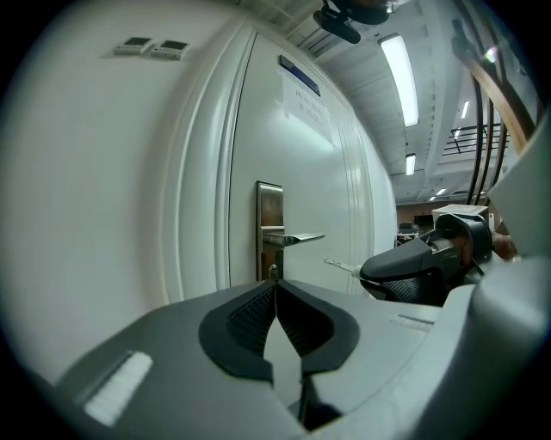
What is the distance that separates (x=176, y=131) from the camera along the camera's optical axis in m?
0.162

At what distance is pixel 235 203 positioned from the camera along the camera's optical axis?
0.245 m

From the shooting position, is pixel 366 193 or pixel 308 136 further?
pixel 366 193

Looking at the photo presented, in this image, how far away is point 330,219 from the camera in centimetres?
45.9

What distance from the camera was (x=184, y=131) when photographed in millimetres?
167

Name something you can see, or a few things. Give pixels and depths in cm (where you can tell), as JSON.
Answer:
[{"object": "plate", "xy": [269, 226], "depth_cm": 28.1}, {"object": "key", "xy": [340, 266]}]

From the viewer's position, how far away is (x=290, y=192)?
338mm

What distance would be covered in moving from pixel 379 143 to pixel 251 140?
2.759 m

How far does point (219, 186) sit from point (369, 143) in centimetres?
177.0

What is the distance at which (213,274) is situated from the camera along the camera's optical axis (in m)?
0.205

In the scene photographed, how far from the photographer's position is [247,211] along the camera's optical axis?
0.856ft

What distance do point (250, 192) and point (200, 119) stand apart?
0.174m

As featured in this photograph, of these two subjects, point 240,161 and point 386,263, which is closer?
point 386,263

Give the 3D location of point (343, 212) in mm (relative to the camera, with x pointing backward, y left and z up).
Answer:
(-531, -293, 24)

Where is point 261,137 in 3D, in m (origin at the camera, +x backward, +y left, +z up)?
(-0.286, 0.036, 0.198)

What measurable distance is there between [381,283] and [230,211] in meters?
0.249

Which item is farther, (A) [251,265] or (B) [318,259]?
(B) [318,259]

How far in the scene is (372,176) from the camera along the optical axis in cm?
103.4
